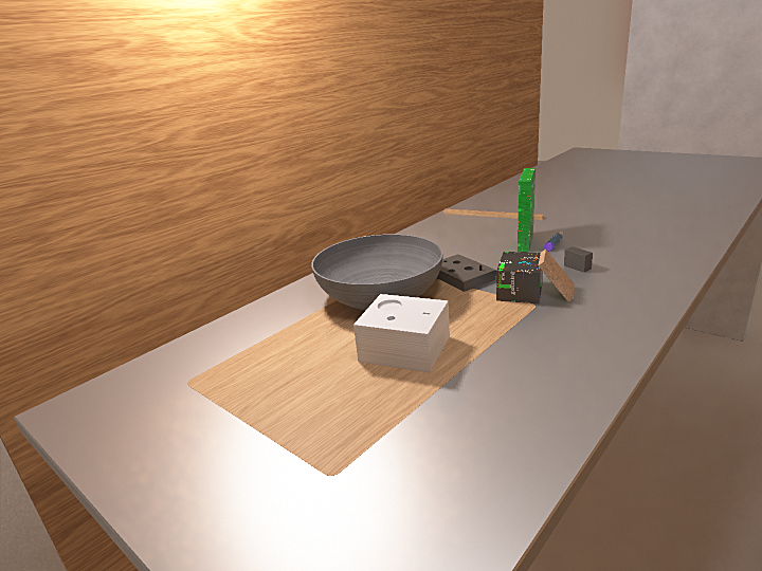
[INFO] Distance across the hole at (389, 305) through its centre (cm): 3.8
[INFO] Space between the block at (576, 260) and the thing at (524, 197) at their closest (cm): 9.7
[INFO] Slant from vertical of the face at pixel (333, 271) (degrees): 37
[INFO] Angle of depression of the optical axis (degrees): 25
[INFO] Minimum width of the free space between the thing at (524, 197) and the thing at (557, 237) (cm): 3.0
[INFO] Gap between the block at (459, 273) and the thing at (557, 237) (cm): 17.4
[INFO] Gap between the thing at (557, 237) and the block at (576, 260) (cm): 6.6
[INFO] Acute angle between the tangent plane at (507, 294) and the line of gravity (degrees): 0
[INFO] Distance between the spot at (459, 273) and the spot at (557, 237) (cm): 28.1
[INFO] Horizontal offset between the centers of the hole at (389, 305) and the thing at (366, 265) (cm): 17.0
